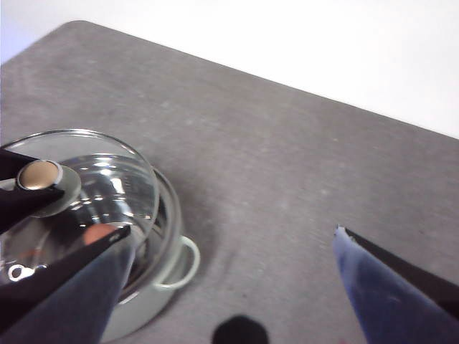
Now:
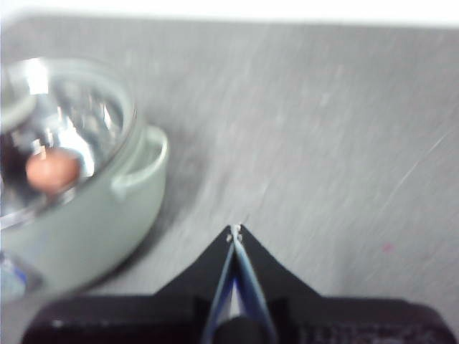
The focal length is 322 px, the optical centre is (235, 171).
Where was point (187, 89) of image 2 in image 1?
[210, 152]
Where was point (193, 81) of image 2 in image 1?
[216, 143]
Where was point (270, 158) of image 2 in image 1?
[269, 241]
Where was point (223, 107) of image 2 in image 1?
[238, 179]
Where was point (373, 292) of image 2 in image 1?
out of view
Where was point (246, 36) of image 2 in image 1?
[268, 101]
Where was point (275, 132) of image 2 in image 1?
[277, 216]
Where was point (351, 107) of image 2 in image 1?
[342, 202]
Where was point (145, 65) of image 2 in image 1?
[176, 115]
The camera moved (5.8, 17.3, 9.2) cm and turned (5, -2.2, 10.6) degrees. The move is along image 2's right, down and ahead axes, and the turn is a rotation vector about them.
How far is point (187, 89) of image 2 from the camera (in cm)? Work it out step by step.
Match in image 1: (210, 152)
Lens distortion: small
Without the rotation = (210, 152) rotated by (-5, 2.2, -10.6) degrees = (222, 184)
Parallax in y = 184 - 89 = 95 px
Pixels from centre = 184 - 171 = 13 px
Depth = (focal length * move down - pixels from centre * move ahead) / parallax = (322 * 17.3 - 13 * 9.2) / 95 = (5570.6 - 119.6) / 95 = 5451 / 95 = 57.4 cm
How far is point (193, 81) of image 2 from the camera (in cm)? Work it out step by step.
Match in image 1: (216, 143)
Lens distortion: small
Without the rotation = (216, 143) rotated by (-5, 2.2, -10.6) degrees = (226, 174)
Parallax in y = 174 - 81 = 93 px
Pixels from centre = 174 - 171 = 3 px
Depth = (focal length * move down - pixels from centre * move ahead) / parallax = (322 * 17.3 - 3 * 9.2) / 93 = (5570.6 - 27.6) / 93 = 5543 / 93 = 59.6 cm
